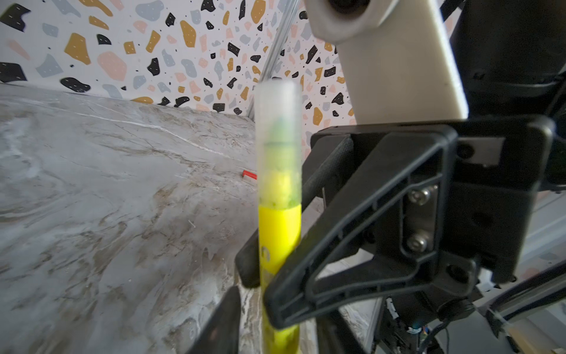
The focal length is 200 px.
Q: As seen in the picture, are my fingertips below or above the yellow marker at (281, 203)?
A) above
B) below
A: B
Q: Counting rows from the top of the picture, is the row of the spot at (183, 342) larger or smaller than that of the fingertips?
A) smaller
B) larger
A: B
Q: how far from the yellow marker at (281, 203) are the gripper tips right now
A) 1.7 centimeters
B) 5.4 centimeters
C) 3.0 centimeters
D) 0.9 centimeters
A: B
